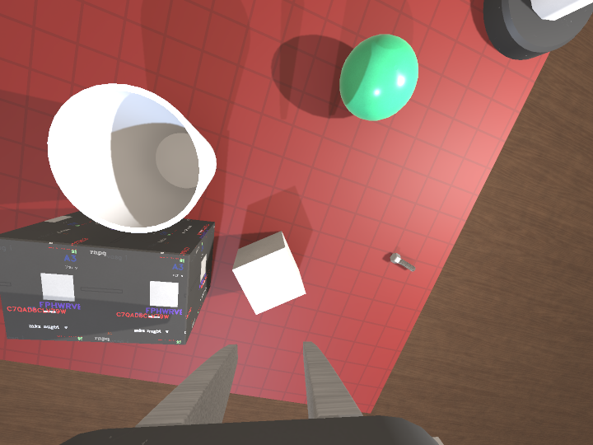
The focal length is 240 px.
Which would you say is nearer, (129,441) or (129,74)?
(129,441)

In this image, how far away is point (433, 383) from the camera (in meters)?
1.512

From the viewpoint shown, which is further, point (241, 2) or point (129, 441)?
point (241, 2)

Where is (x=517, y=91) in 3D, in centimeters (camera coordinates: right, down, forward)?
(21.0, -12.5, 23.2)

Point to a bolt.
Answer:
[401,261]

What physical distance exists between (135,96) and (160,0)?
0.395 ft

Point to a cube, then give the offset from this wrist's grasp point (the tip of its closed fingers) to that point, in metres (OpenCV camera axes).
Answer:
(268,273), offset (-0.010, -0.023, 0.077)

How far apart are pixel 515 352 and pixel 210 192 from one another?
212.2cm

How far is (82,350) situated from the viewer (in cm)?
24.5

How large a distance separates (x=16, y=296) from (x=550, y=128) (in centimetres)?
179.7

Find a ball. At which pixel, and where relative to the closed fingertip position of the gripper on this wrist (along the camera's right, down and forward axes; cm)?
[379, 77], offset (6.8, -16.1, 4.2)

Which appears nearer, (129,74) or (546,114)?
(129,74)

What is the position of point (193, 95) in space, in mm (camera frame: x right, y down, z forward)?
(-84, -104, 200)

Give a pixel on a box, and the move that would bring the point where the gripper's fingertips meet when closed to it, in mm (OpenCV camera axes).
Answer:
(105,281), offset (-104, -28, 28)

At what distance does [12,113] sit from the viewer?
18.8cm

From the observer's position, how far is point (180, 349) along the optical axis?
0.848ft

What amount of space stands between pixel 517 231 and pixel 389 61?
5.264ft

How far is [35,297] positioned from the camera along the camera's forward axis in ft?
0.480

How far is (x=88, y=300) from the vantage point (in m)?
0.151

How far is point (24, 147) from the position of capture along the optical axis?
0.195m

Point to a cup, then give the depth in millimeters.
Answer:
(128, 158), 172 millimeters

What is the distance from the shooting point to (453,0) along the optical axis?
0.675 feet
